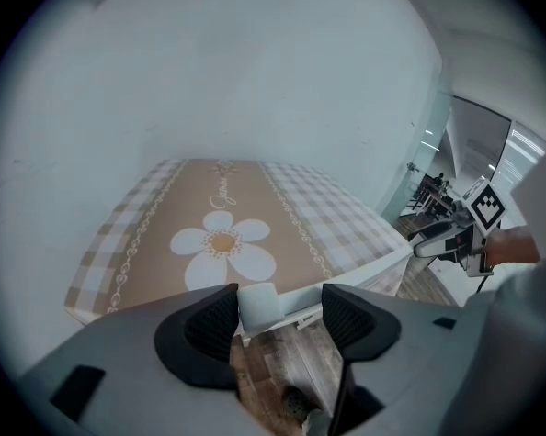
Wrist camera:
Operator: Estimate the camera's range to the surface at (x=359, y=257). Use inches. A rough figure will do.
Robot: 10 in.
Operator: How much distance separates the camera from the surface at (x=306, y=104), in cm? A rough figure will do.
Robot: 58 cm.
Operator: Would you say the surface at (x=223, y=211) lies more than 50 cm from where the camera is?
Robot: No.
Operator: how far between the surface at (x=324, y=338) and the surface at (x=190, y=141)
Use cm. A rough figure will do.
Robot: 131 cm.
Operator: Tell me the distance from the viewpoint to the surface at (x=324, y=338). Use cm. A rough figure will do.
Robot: 68 cm.
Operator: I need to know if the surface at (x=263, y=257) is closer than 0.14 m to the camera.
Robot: No.
